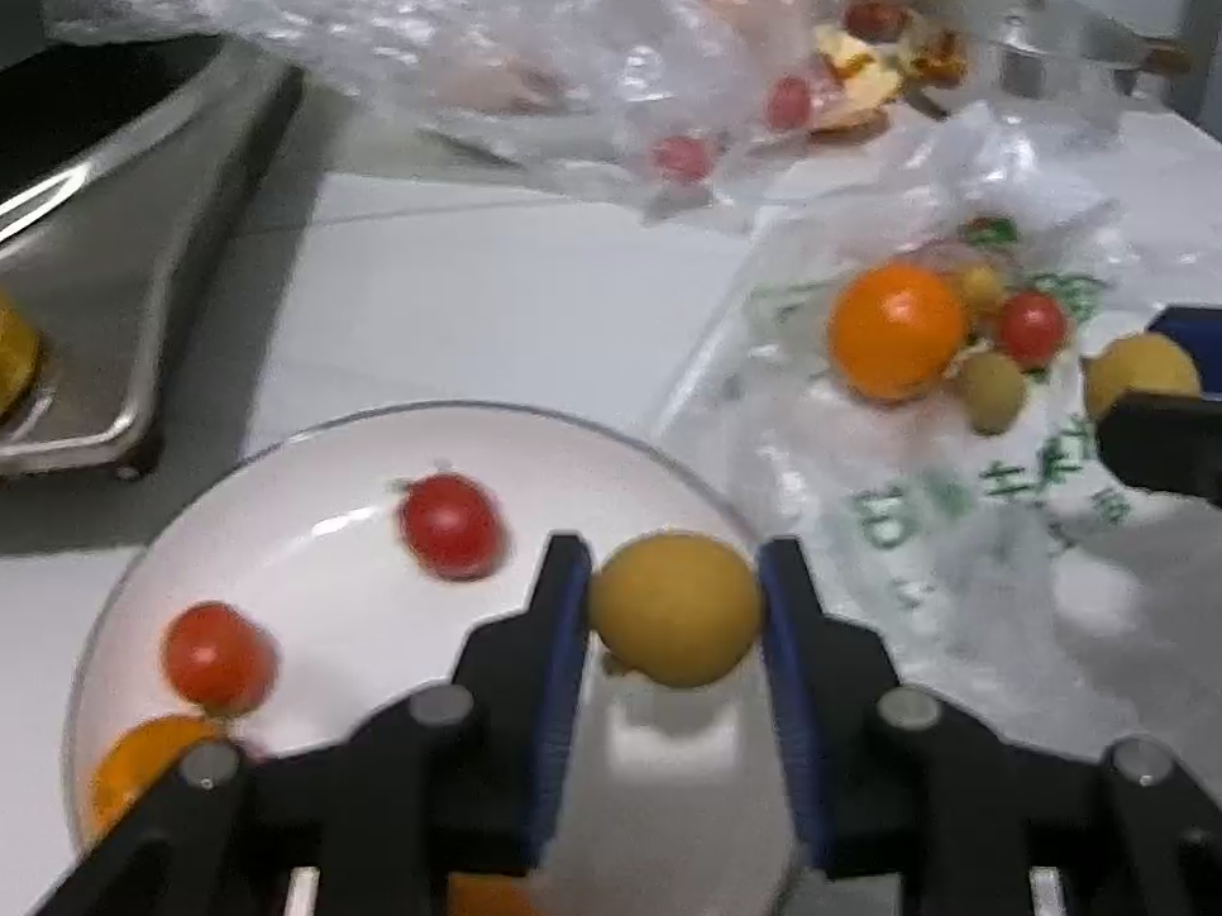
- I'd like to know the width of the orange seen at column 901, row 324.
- 46mm.
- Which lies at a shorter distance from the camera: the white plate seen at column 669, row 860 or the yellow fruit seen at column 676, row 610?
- The yellow fruit.
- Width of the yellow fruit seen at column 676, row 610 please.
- 25mm.
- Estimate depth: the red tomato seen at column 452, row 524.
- 186mm.
